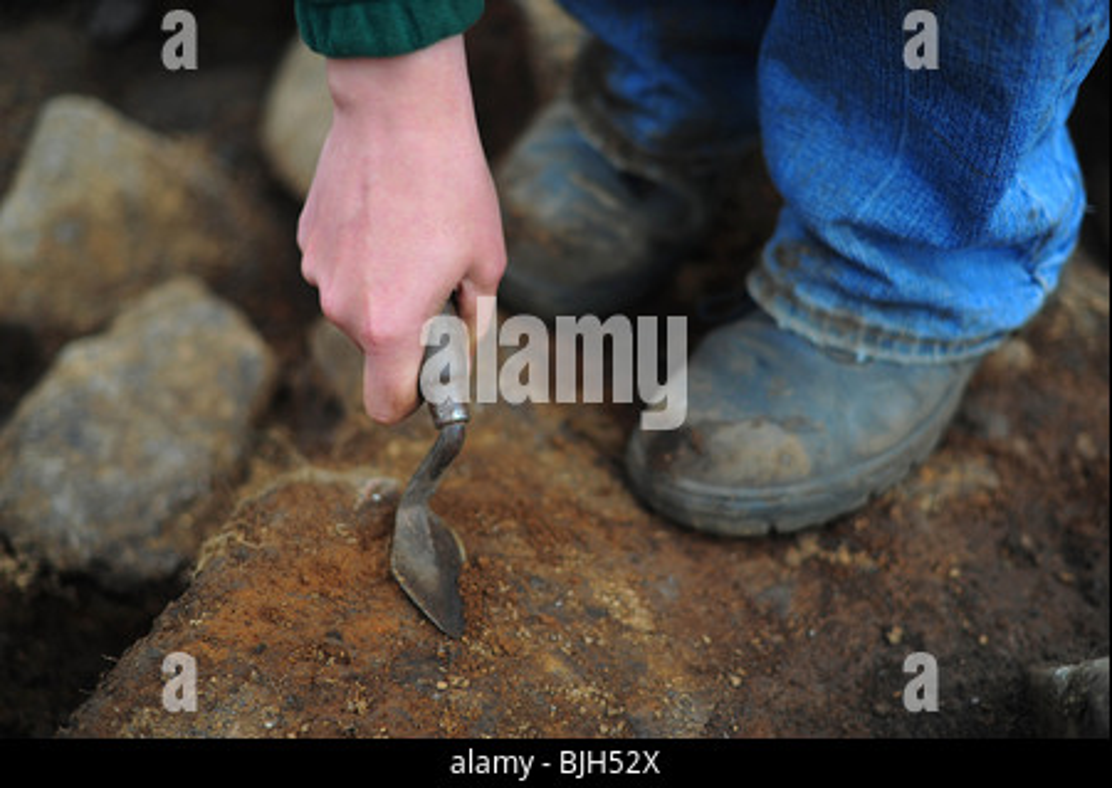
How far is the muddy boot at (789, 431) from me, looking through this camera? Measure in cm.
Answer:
90.4 centimetres.
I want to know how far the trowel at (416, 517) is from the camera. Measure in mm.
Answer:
806 millimetres.
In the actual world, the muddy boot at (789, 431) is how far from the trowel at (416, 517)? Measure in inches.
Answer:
9.5 inches.
